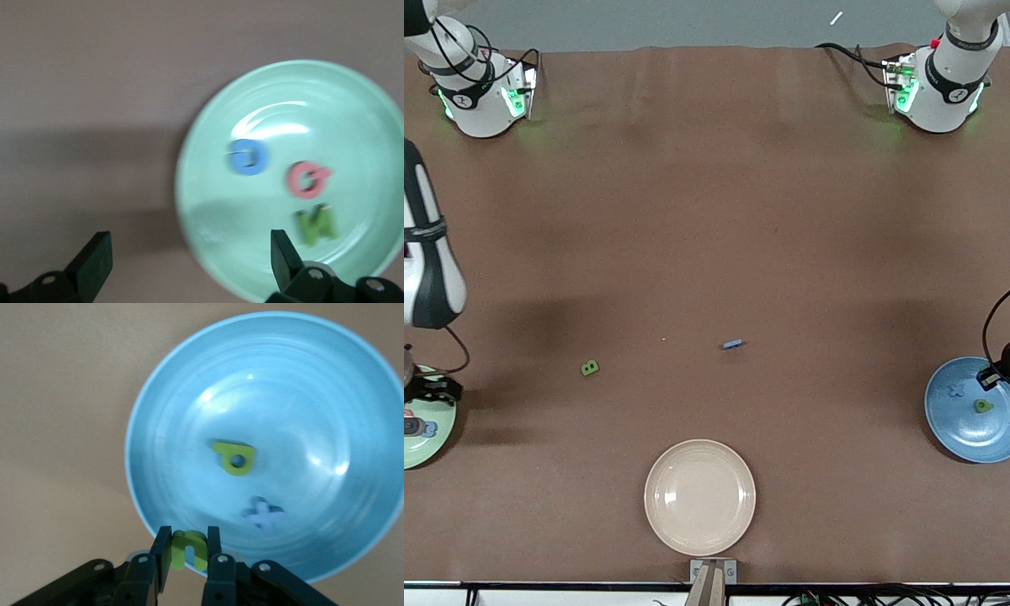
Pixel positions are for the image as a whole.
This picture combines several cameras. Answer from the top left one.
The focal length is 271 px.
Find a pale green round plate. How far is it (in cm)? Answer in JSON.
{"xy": [361, 149], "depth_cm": 23.2}
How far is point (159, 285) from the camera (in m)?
0.226
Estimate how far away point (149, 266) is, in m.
0.225
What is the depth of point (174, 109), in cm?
22.4
